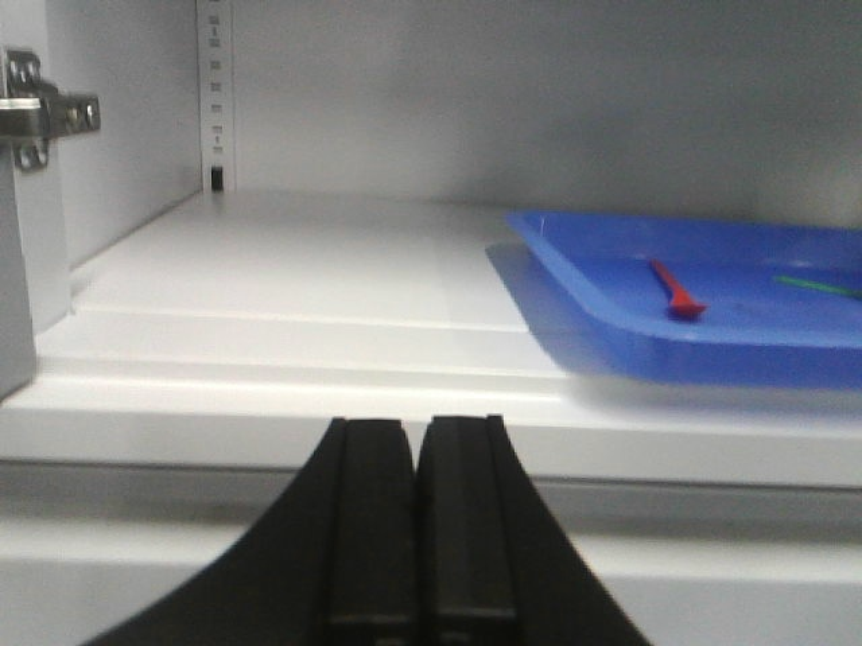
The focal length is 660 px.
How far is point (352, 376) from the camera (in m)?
0.271
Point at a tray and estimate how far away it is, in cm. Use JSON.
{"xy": [702, 345], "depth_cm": 24.8}
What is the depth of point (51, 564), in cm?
24.3
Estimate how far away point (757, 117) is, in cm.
65.5
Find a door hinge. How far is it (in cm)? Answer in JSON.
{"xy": [32, 113], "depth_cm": 23.2}
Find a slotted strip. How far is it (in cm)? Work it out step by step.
Location: (214, 93)
Endpoints: (200, 96), (233, 95)
Apparent span = √((233 − 200)² + (96 − 95)²) = 33 px
True span ≈ 3.0 cm
Distance = focal length × true span ÷ apparent span = 660 × 3.0 ÷ 33 = 60.0 cm
